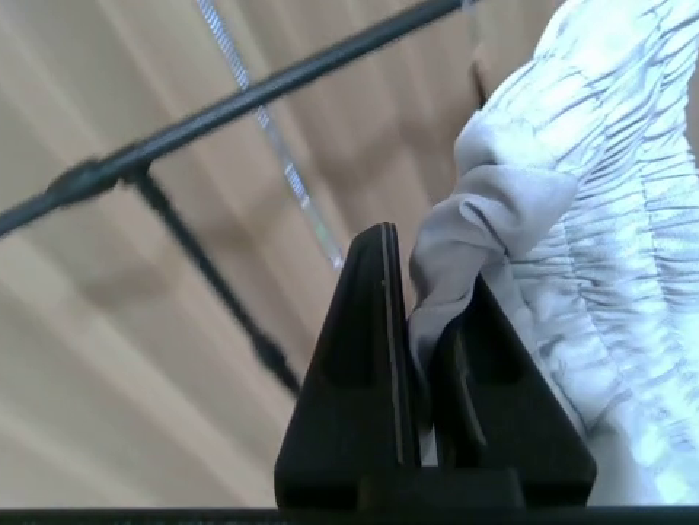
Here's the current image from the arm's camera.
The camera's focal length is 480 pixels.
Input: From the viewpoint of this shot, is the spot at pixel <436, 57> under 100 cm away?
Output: yes
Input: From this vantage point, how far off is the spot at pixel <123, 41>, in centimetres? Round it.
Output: 66 cm.
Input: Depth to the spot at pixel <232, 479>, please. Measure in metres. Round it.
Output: 1.20 m, roughly.
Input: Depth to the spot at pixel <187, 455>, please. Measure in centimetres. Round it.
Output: Roughly 111 cm from the viewpoint.
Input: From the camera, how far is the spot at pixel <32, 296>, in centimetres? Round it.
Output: 80 cm or so.
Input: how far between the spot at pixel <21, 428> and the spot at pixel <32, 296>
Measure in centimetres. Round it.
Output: Around 29 cm.
